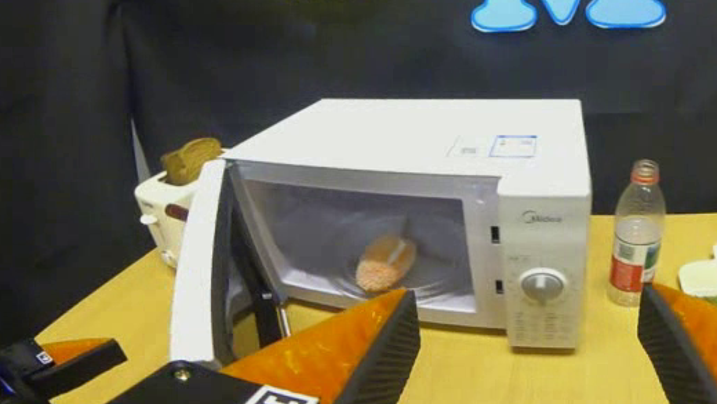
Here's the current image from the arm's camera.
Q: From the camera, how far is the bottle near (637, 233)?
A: 43.8 centimeters
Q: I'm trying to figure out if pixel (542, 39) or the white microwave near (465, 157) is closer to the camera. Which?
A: The white microwave near (465, 157)
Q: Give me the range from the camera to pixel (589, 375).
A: 40.5 centimeters
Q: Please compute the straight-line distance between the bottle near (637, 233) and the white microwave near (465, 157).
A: 23.4 centimeters
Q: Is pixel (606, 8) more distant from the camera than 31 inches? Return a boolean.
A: False
